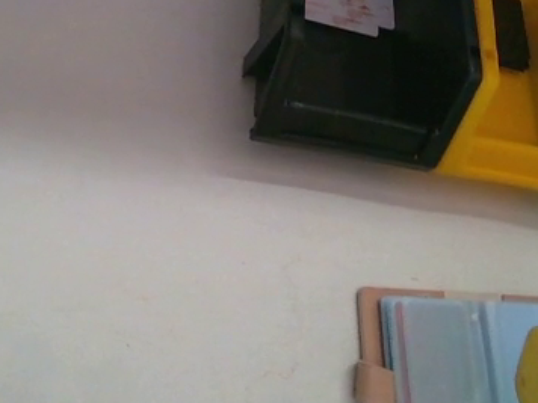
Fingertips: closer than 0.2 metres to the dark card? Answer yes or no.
No
